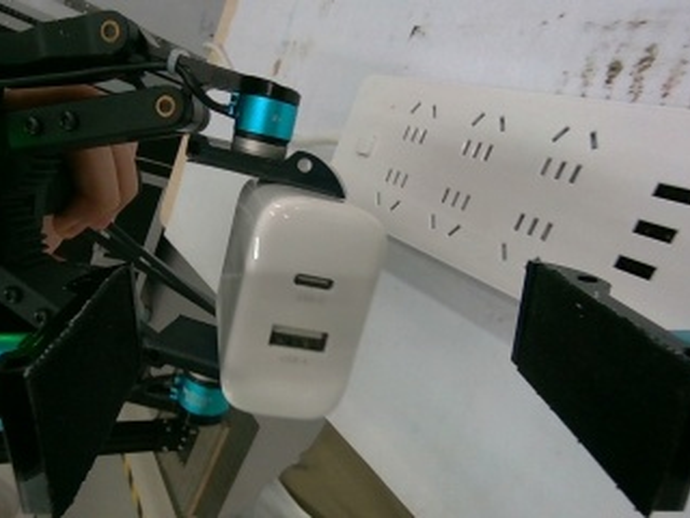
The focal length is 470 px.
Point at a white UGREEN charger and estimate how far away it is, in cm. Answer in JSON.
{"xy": [307, 242], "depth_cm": 7.4}
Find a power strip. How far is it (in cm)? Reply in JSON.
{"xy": [501, 178], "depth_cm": 21.3}
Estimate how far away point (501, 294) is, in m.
0.233
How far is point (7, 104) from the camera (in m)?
0.112
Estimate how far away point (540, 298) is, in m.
0.115
